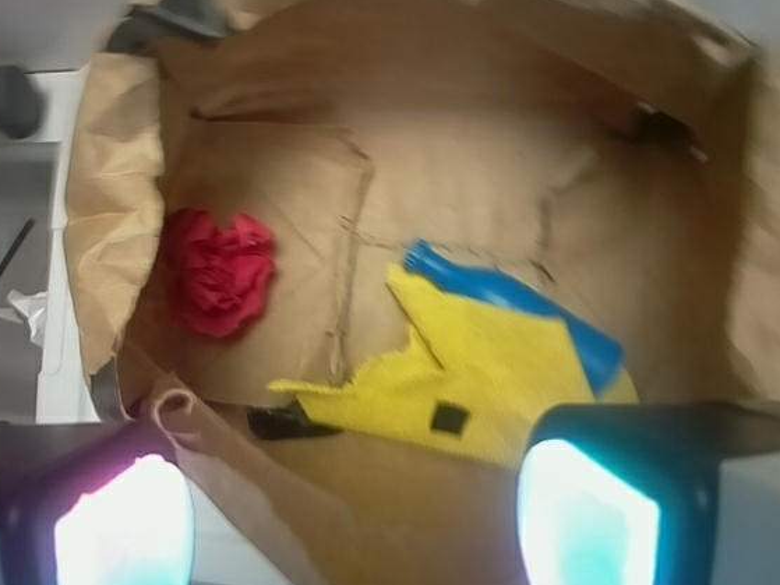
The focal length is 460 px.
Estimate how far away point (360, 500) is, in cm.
23.2
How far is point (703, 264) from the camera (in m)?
0.22
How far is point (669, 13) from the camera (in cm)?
15.2
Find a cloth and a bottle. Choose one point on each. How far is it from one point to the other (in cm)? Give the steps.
Cloth: pixel (480, 369), depth ≈ 21.5 cm
Bottle: pixel (493, 288), depth ≈ 22.2 cm
Difference in the image plane ≈ 3.9 cm
Depth difference = 22.2 - 21.5 = 0.7 cm
Straight-line distance = √(difference in the image plane² + depth difference²) = √(3.9² + 0.7²) = 4.0 cm
